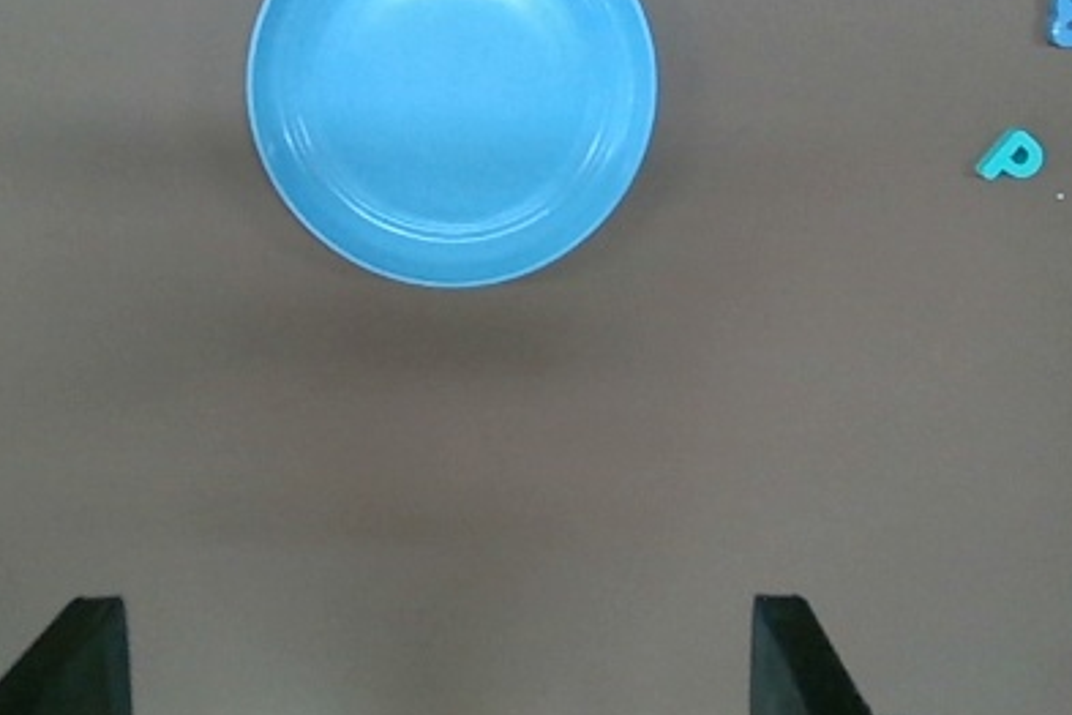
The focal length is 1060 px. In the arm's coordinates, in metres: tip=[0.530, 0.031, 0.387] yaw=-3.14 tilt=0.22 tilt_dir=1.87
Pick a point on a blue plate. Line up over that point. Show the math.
Blue plate: at (454, 85)
Going straight down, the gripper lands at: (438, 116)
Error right in the picture ≈ 0.009 m
Error up in the picture ≈ 0.015 m
Picture right, in the arm's axes = (cos(yaw), sin(yaw)) = (cos(-3.14), sin(-3.14)) = (-1.000, -0.002)
Picture up, in the arm's axes = (-sin(yaw), cos(yaw)) = (0.002, -1.000)
Move = error right × picture right + error up × picture up = 0.009 × (-1.000, -0.002) + 0.015 × (0.002, -1.000) = (-0.009, -0.015) m
New position = tip + move = (0.530, 0.031) + (-0.009, -0.015) = (0.521, 0.016) m
Length of the move = √((-0.009)² + (-0.015)²) = 0.017 m
Lined up before the move (within 0.02 m)? 0.017 < 0.02, so yes
